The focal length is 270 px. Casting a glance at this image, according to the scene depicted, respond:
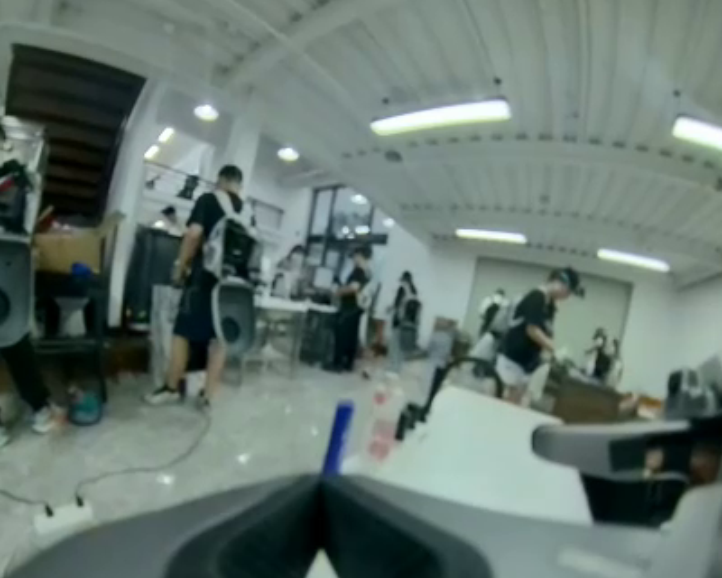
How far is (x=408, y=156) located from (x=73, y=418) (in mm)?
3895

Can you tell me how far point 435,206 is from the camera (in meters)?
4.594

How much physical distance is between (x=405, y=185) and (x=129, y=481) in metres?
4.399

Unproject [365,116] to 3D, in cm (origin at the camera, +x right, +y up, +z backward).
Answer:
(8.5, 170.5, -256.9)

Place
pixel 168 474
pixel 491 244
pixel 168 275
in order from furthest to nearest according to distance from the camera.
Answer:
pixel 491 244, pixel 168 275, pixel 168 474

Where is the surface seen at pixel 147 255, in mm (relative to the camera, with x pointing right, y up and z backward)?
(-1828, 365, -1954)

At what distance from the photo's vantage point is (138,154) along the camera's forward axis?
70.11 inches

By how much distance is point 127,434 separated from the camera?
0.978m

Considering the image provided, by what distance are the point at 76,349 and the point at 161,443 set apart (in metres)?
0.908

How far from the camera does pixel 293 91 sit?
233.4 centimetres

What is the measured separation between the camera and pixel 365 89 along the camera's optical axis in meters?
2.247

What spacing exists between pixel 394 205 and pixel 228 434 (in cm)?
438.1

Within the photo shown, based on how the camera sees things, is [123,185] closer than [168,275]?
Yes

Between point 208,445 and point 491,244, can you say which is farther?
point 491,244

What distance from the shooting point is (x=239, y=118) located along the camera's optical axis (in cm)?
229.1

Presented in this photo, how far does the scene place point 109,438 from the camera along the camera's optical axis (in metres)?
0.895

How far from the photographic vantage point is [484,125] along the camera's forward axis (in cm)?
243.1
